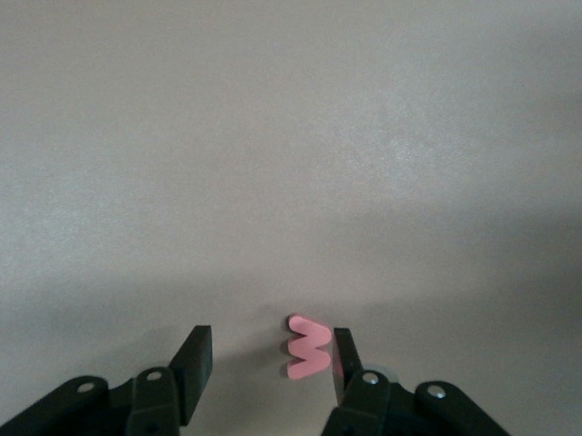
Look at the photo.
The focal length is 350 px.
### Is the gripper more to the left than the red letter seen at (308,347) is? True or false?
True

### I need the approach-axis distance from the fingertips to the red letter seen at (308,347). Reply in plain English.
Projected onto the approach axis, the distance from the fingertips to the red letter seen at (308,347) comes to 3.3 centimeters.

